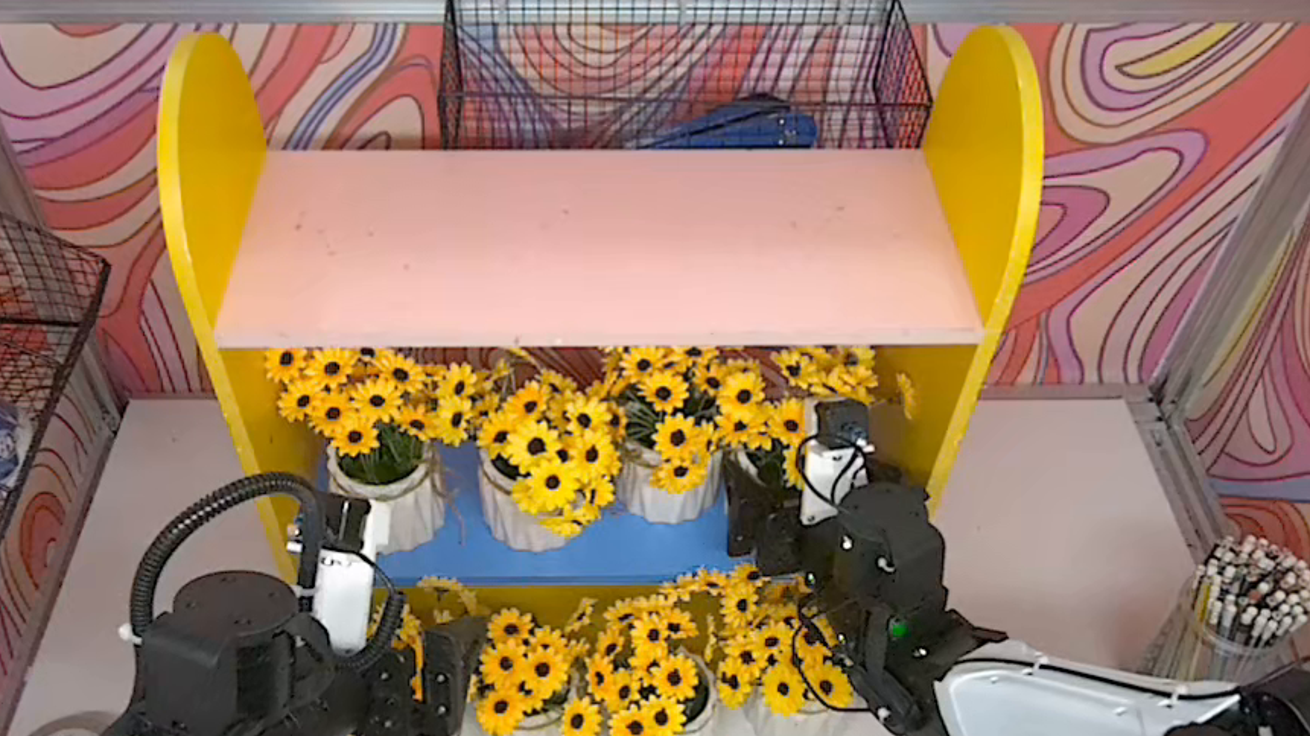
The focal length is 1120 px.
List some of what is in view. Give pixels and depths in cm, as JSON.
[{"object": "yellow wooden shelf unit", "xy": [481, 368], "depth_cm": 90.4}, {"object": "blue object in back basket", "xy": [759, 123], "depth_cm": 90.3}]
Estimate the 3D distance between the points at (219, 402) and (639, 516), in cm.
35.3
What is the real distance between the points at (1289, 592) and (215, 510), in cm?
77.4
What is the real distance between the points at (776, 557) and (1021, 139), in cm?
33.5
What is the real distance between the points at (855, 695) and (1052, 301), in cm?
66.1
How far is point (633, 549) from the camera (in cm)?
93.1
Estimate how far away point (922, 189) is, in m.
0.80
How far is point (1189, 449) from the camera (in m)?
1.24
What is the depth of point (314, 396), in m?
0.83
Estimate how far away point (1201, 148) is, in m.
1.05
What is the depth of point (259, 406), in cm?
82.8
